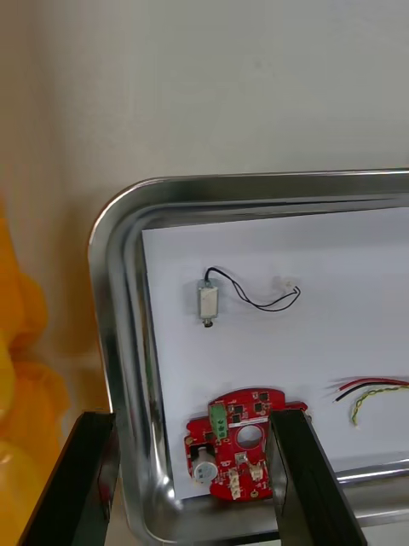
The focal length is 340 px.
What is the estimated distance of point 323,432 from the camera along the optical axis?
9.85 inches

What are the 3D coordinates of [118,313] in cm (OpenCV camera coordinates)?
(-4.0, 2.5, 17.3)

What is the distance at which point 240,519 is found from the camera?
9.63 inches

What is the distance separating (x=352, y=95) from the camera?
0.176 m

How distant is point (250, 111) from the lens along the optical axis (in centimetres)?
17.3

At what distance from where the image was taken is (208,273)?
0.197 m

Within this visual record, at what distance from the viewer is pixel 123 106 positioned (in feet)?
0.545

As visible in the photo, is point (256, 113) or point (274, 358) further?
point (274, 358)

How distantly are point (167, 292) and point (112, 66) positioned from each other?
12.1 centimetres

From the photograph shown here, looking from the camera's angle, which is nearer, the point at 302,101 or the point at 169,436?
the point at 302,101

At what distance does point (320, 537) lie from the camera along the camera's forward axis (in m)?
0.063

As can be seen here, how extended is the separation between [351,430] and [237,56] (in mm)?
264

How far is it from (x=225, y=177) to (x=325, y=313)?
4.64 inches

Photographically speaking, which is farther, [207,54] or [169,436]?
[169,436]

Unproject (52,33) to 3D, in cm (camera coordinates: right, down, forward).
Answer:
(-6.7, -10.7, 15.3)

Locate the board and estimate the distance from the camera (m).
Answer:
(239, 446), 0.235 m

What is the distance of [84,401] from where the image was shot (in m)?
0.220

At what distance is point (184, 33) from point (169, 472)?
27.7 cm
